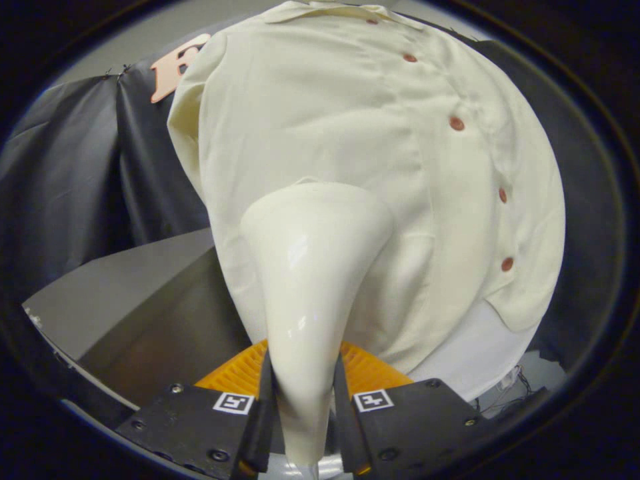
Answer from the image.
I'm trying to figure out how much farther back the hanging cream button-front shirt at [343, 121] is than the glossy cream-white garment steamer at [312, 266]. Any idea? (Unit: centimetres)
2.6 cm
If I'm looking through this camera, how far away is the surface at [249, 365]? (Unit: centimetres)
9.3 cm
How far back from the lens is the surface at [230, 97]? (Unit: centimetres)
14.1 cm
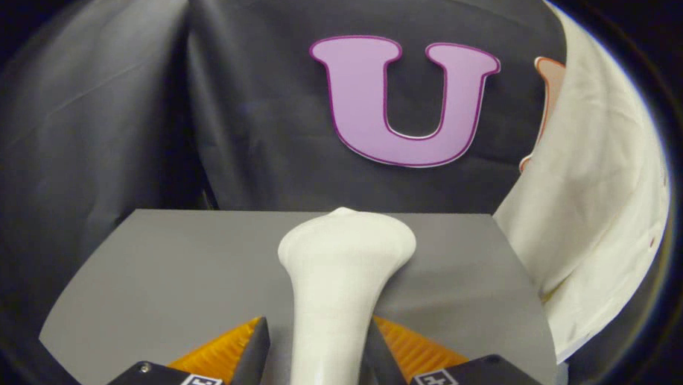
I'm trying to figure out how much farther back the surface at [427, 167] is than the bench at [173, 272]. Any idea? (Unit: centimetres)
29.2 cm
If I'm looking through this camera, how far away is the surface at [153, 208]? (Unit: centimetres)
34.9 cm
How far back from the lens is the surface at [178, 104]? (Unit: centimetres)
34.0 cm
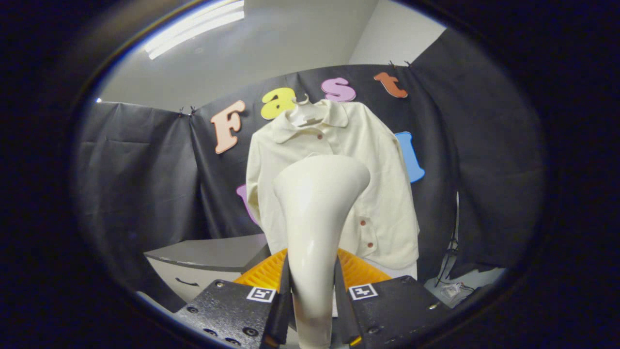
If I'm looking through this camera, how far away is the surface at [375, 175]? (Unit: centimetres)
34.1 cm
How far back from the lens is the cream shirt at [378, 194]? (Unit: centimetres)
33.4 cm
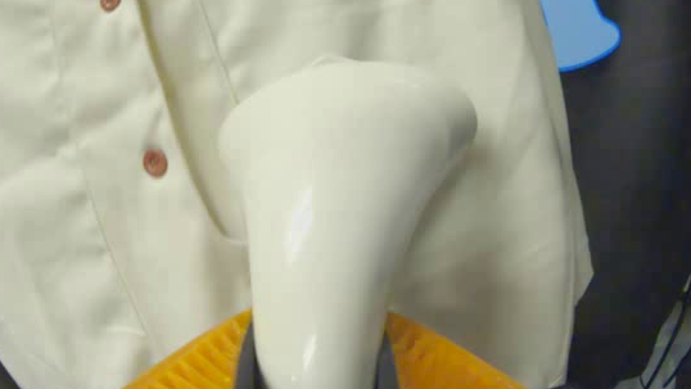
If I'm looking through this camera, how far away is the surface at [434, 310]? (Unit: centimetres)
19.3 cm
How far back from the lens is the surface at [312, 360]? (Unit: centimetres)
10.5 cm
